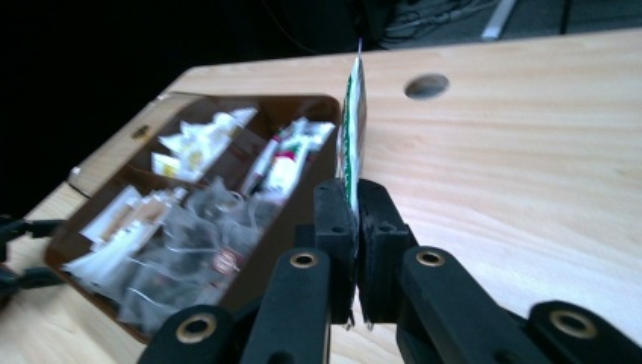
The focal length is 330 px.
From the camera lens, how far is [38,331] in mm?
337

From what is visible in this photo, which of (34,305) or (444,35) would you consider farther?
(444,35)

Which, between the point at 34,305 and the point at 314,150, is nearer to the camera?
the point at 314,150

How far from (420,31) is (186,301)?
1950 mm

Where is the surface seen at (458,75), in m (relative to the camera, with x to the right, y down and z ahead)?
(0.159, -0.124, 0.375)

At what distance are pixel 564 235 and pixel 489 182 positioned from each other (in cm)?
6.5

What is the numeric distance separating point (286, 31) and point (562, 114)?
168.4 cm

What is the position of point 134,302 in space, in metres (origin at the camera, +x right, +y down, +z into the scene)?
(-0.135, 0.087, 0.238)

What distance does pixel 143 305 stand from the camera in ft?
0.771

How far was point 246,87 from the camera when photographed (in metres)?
0.553

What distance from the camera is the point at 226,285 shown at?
8.34 inches

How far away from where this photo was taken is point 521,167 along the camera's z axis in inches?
10.52

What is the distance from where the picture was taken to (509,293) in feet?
0.687

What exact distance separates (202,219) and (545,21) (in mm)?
1817

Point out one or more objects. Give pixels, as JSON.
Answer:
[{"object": "sachet", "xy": [353, 137]}]

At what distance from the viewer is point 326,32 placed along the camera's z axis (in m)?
1.724

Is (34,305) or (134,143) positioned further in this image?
(134,143)

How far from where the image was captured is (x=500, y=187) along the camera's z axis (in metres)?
0.262
